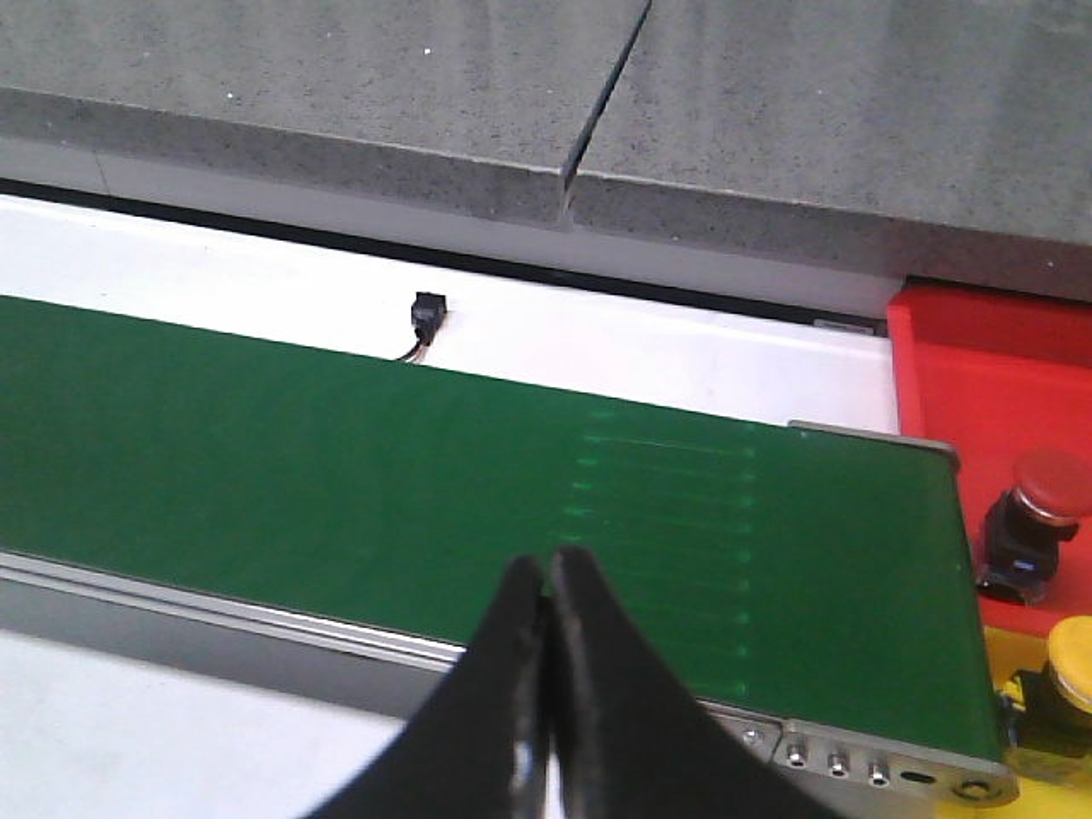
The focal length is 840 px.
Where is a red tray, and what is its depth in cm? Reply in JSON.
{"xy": [992, 367], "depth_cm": 54.3}
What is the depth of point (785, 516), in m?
0.37
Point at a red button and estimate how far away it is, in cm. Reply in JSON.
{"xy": [1051, 478], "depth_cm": 37.4}
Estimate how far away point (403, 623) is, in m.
0.33
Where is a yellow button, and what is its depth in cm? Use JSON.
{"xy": [1070, 638], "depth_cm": 32.2}
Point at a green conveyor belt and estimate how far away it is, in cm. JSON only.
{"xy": [790, 563], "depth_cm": 34.9}
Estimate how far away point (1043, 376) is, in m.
0.54
